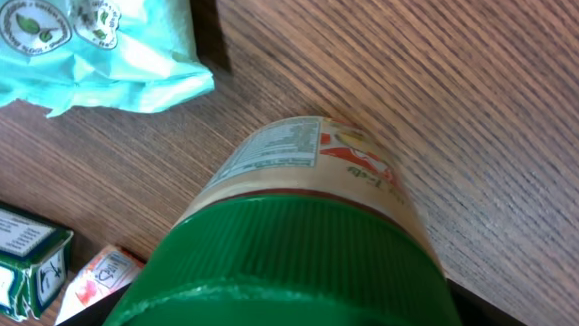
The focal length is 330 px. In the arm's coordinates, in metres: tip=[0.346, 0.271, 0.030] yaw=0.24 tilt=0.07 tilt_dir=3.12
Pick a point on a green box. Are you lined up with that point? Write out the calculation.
Green box: pixel (23, 241)
Going straight down, the gripper lands at: (302, 218)
Error right in the picture ≈ -0.113 m
Error up in the picture ≈ -0.008 m
Picture right, in the arm's axes = (cos(yaw), sin(yaw)) = (cos(0.24), sin(0.24)) = (0.971, 0.238)
Picture up, in the arm's axes = (-sin(yaw), cos(yaw)) = (-0.238, 0.971)
Move = error right × picture right + error up × picture up = -0.113 × (0.971, 0.238) + (-0.008) × (-0.238, 0.971) = (-0.108, -0.035) m
New position = tip + move = (0.346, 0.271) + (-0.108, -0.035) = (0.238, 0.236) m
Distance to move = √((-0.108)² + (-0.035)²) = 0.114 m
Lined up (within 0.02 m)? 0.114 ≥ 0.02, so no
